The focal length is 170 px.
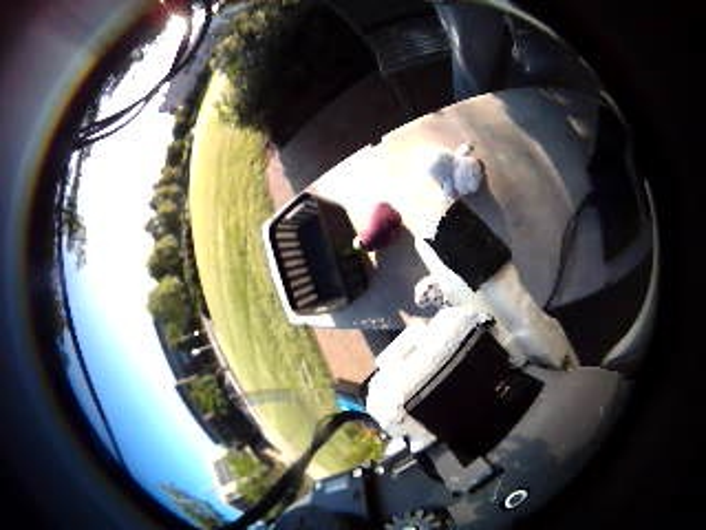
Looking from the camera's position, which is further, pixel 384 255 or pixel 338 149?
pixel 338 149

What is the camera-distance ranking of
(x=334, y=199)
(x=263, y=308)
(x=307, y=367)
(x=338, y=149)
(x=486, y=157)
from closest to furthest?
(x=486, y=157)
(x=334, y=199)
(x=338, y=149)
(x=307, y=367)
(x=263, y=308)

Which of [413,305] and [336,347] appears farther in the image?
[336,347]

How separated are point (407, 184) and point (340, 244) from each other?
0.248 metres

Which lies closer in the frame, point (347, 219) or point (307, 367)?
point (347, 219)

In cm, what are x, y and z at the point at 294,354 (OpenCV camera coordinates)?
(-79.3, 131.4, 208.5)

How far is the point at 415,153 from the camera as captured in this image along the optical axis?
0.385 meters

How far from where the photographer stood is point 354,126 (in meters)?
0.961

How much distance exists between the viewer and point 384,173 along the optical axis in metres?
0.448

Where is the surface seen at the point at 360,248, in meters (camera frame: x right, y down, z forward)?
(0.027, -0.035, 0.465)

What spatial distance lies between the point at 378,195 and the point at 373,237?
14.6 centimetres

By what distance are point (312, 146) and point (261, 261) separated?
1.577 m

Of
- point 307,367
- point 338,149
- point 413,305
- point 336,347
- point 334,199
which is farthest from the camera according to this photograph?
point 307,367

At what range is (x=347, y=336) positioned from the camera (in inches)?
56.07

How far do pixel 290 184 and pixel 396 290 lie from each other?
1.434 m

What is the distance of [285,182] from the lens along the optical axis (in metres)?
1.477

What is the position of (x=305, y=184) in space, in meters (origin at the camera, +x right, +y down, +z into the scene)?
(-0.387, -0.651, 1.319)

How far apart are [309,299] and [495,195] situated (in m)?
0.700

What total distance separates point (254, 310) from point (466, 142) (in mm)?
3303

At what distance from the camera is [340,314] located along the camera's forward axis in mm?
658

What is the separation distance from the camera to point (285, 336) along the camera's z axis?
211.2cm

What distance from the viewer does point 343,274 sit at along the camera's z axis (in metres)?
0.438

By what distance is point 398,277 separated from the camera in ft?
1.595
